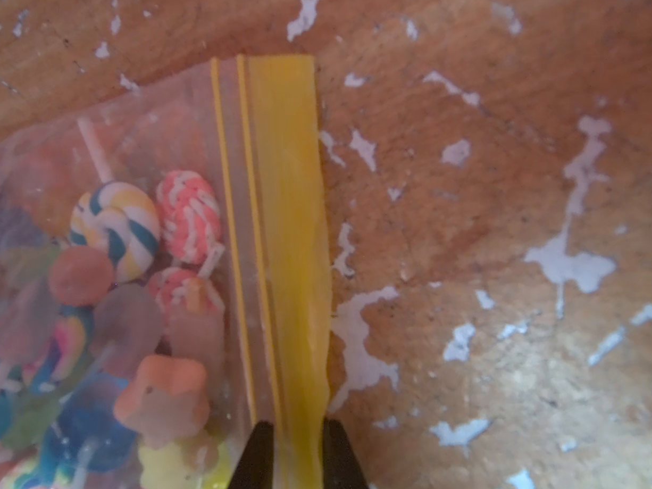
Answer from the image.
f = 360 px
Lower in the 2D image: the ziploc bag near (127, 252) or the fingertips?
the fingertips
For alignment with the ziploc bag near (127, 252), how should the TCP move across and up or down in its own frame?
0.046 m left; 0.039 m up
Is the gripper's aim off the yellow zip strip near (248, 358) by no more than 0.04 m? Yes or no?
yes
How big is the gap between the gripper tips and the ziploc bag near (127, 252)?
0.066 m
